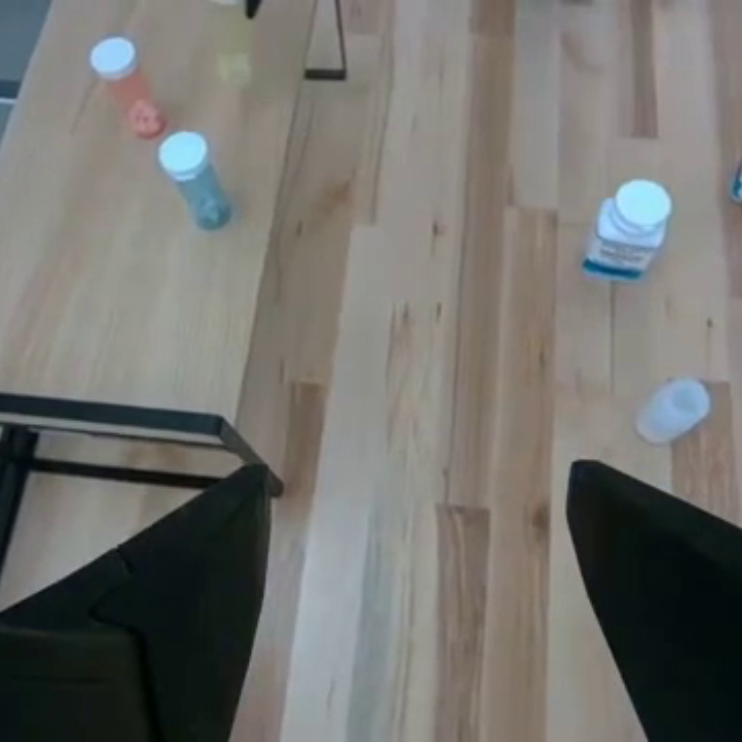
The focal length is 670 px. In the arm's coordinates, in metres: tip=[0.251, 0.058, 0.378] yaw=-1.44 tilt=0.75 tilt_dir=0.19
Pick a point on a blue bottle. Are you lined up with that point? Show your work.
Blue bottle: at (182, 153)
Going straight down, the gripper lands at: (407, 619)
Offset right in the image ≈ -0.116 m
Offset up in the image ≈ 0.226 m
Image right, in the arm's axes = (cos(yaw), sin(yaw)) = (cos(-1.44), sin(-1.44)) = (0.130, -0.991)
Image up, in the arm's axes = (-sin(yaw), cos(yaw)) = (0.991, 0.130)
Move = offset right * image right + offset up * image up = -0.116 * (0.130, -0.991) + 0.226 * (0.991, 0.130) = (0.209, 0.144) m
New position = tip + move = (0.251, 0.058) + (0.209, 0.144) = (0.460, 0.202) m
Length of the move = sqrt(0.209^2 + 0.144^2) = 0.254 m
Lined up (within 0.02 m)? 0.254 >= 0.02, so no
